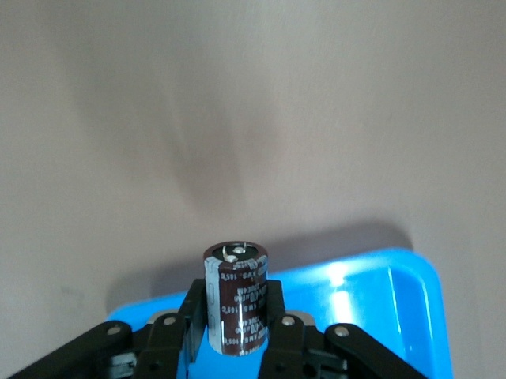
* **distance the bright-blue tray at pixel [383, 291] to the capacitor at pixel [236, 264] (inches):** 6.9
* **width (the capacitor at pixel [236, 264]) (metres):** 0.026
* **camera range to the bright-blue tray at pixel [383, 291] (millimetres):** 254
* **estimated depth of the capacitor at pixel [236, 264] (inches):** 5.2
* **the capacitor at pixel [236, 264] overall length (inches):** 2.0
